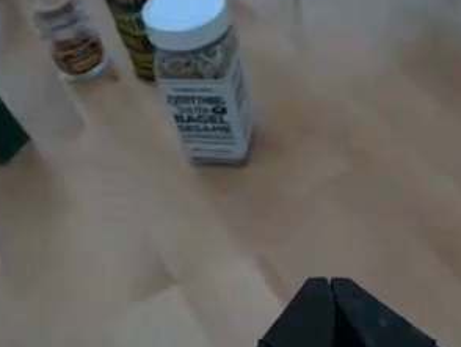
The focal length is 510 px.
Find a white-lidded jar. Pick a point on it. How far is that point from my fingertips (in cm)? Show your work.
Where the fingertips would meet: pixel (331, 294), depth ~ 10.9 cm
White-lidded jar: pixel (185, 13), depth ~ 26.3 cm
Ahead = object depth - fingertip depth = 26.3 - 10.9 = 15.4 cm
Right of the fingertips ~ -6.1 cm
Down from the fingertips ~ -11.9 cm
Straight-line distance = sqrt(ahead**2 + right**2 + down**2) = sqrt(15.4**2 + (-6.1)**2 + (-11.9)**2) = 20.4 cm
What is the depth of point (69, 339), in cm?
27.9
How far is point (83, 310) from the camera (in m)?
0.289
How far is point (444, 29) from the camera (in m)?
0.404
